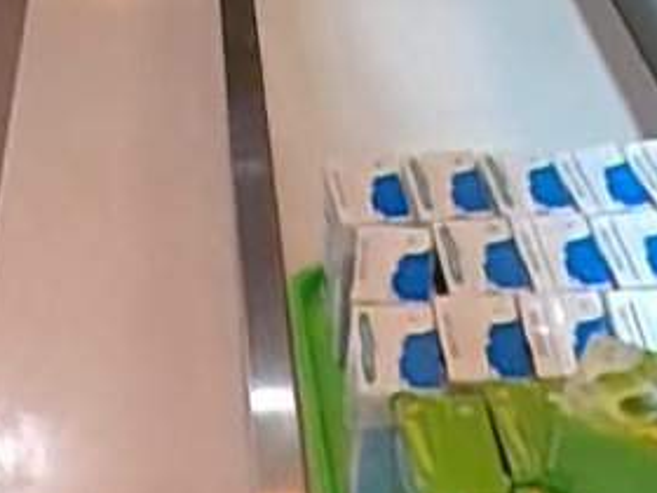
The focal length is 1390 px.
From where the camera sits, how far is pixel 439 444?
2.091 ft

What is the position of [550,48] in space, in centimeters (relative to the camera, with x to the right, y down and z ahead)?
(21.6, -19.5, 139.9)

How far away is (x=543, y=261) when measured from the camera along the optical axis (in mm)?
736

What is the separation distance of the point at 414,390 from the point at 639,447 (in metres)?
0.115

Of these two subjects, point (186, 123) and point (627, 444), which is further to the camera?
point (186, 123)

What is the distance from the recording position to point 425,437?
64.3cm

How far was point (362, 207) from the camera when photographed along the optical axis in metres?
0.759

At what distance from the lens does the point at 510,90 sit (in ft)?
4.656

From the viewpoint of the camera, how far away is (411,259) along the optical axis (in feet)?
2.409

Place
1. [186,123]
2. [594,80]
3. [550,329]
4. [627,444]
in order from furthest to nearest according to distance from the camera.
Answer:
[594,80], [186,123], [550,329], [627,444]

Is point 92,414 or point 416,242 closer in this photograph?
point 416,242

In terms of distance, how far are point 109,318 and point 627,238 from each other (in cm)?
50.7

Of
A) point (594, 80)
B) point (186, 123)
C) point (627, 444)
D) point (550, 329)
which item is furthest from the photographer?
point (594, 80)

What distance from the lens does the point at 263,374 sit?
110.6 centimetres

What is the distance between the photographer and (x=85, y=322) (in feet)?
3.705

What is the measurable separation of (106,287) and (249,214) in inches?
6.14

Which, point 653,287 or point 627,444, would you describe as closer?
point 627,444

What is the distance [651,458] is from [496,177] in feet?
0.808

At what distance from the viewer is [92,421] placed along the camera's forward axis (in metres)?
1.175

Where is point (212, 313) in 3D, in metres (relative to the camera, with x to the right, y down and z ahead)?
(-0.092, 0.053, 1.094)

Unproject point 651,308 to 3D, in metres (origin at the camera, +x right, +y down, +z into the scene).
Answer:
(0.160, 0.031, 0.715)

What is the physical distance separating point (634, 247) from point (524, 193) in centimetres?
7.1
